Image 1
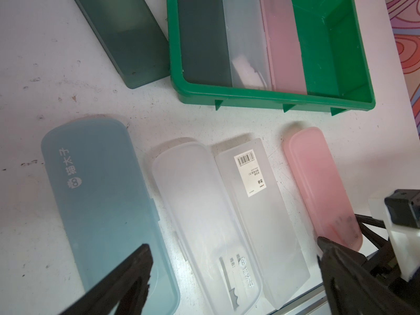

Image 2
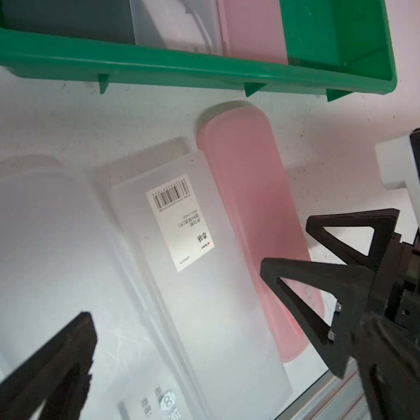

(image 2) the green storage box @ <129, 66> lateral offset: 4.9 cm to the left
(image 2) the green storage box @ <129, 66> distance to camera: 14.0 cm
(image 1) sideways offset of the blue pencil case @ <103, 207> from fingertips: 13.3 cm to the left
